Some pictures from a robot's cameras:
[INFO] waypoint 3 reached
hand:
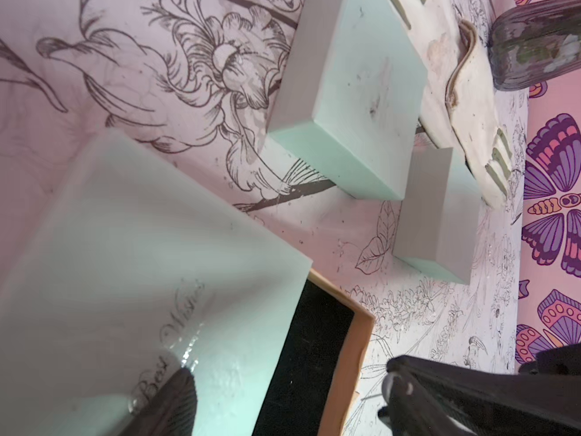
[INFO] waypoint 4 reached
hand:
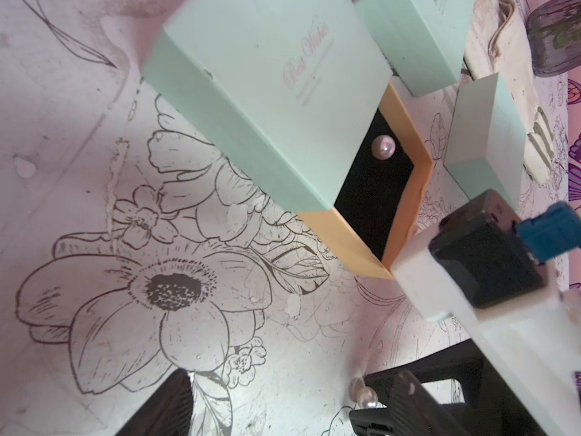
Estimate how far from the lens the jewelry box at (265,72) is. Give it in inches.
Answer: 4.7
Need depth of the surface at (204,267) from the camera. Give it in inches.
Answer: 5.5
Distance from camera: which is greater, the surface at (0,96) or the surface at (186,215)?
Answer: surface at (186,215)
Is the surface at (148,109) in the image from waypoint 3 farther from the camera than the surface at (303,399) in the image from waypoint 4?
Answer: no
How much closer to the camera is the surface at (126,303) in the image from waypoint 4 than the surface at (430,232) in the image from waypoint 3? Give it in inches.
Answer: 4.5
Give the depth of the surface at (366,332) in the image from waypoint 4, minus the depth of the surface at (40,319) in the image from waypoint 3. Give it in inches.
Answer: 5.3
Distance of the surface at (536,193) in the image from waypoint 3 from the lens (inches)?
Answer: 24.7
